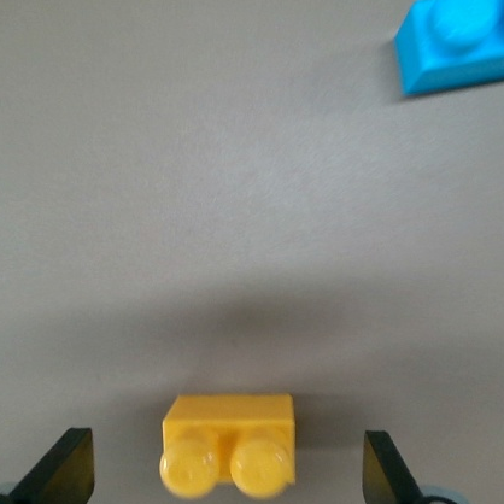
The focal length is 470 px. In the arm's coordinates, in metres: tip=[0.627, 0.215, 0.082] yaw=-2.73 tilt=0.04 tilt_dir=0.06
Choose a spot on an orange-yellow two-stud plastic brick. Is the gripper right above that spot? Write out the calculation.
Orange-yellow two-stud plastic brick: pixel (222, 438)
Going straight down, the gripper lands at: (247, 368)
Error right in the picture ≈ -0.009 m
Error up in the picture ≈ -0.021 m
Picture right, in the arm's axes = (cos(yaw), sin(yaw)) = (cos(-2.73), sin(-2.73)) = (-0.916, -0.400)
Picture up, in the arm's axes = (-sin(yaw), cos(yaw)) = (0.400, -0.916)
Move = error right × picture right + error up × picture up = -0.009 × (-0.916, -0.400) + (-0.021) × (0.400, -0.916) = (0.000, 0.023) m
New position = tip + move = (0.627, 0.215) + (0.000, 0.023) = (0.627, 0.238) m
Length of the move = √(0.000² + 0.023²) = 0.023 m
Lined up (within 0.02 m)? 0.023 ≥ 0.02, so no
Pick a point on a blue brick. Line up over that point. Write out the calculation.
Blue brick: pixel (479, 31)
Going straight down, the gripper lands at: (247, 368)
Error right in the picture ≈ 0.103 m
Error up in the picture ≈ 0.155 m
Picture right, in the arm's axes = (cos(yaw), sin(yaw)) = (cos(-2.73), sin(-2.73)) = (-0.916, -0.400)
Picture up, in the arm's axes = (-sin(yaw), cos(yaw)) = (0.400, -0.916)
Move = error right × picture right + error up × picture up = 0.103 × (-0.916, -0.400) + 0.155 × (0.400, -0.916) = (-0.032, -0.183) m
New position = tip + move = (0.627, 0.215) + (-0.032, -0.183) = (0.595, 0.032) m
Length of the move = √((-0.032)² + (-0.183)²) = 0.186 m
Lined up before the move (within 0.02 m)? 0.186 ≥ 0.02, so no
